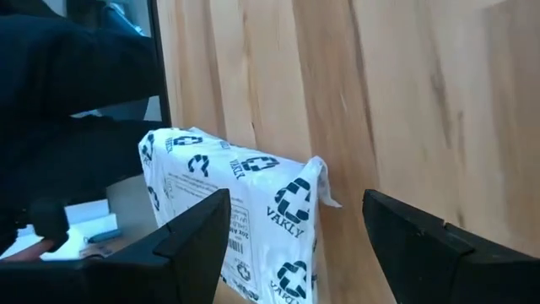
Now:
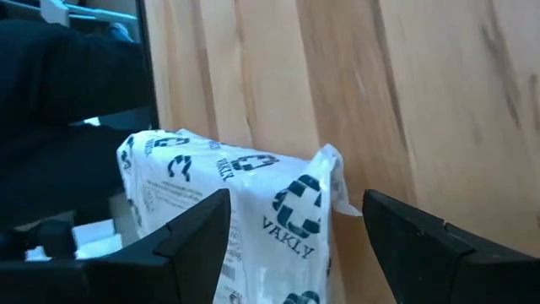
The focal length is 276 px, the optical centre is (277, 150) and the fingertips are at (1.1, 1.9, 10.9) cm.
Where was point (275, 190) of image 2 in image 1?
[277, 188]
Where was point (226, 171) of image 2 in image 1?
[238, 170]
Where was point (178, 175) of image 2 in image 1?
[197, 171]
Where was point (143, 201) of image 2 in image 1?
[162, 189]
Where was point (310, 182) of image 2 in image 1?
[303, 184]
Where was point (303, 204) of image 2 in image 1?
[297, 199]
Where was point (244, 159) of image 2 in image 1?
[251, 160]
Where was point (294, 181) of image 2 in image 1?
[291, 183]
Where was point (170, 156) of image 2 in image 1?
[190, 155]
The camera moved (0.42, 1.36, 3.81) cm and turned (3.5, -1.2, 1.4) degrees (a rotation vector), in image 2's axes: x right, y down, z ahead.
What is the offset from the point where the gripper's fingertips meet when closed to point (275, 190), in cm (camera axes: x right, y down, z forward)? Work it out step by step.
In image 1: (277, 188)
Lens distortion: small
Without the rotation = (277, 188) rotated by (-3.5, 1.2, -1.4) degrees = (284, 205)
Parallax in y = 205 - 190 = 15 px
Pixels from centre = 205 - 150 = 55 px
Depth = (focal length * move down - pixels from centre * move ahead) / parallax = (276 * 1.36 - 55 * 3.81) / 15 = (375.36 - 209.55) / 15 = 165.81 / 15 = 11.1 cm
Right of the camera = (x - centre x) * depth / focal length = (275 - 277) * 11.1 / 276 = -0.1 cm
Down from the camera = (y - centre y) * depth / focal length = (190 - 150) * 11.1 / 276 = 1.6 cm
Offset = (right, down, depth) - fingertips = (-0.1, 1.6, 11.1) - (1.1, 1.9, 10.9) = (-1.2, -0.3, 0.2) cm
If I closed now, would that point be between the fingertips? yes
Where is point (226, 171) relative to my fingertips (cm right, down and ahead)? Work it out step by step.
In image 1: (238, 170)
Lens distortion: small
Without the rotation = (238, 170) rotated by (-3.5, 1.2, -1.4) degrees = (244, 188)
Parallax in x = 244 - 226 = 18 px
Pixels from centre = 244 - 277 = -33 px
Depth = (focal length * move right - pixels from centre * move ahead) / parallax = (276 * 0.42 - (-33) * 3.81) / 18 = (115.92 - (-125.73)) / 18 = 241.65 / 18 = 13.4 cm
Right of the camera = (x - centre x) * depth / focal length = (226 - 277) * 13.4 / 276 = -2.5 cm
Down from the camera = (y - centre y) * depth / focal length = (171 - 150) * 13.4 / 276 = 1.0 cm
Offset = (right, down, depth) - fingertips = (-2.5, 1.0, 13.4) - (1.1, 1.9, 10.9) = (-3.6, -0.9, 2.5) cm
If I closed now, would that point be between the fingertips? no
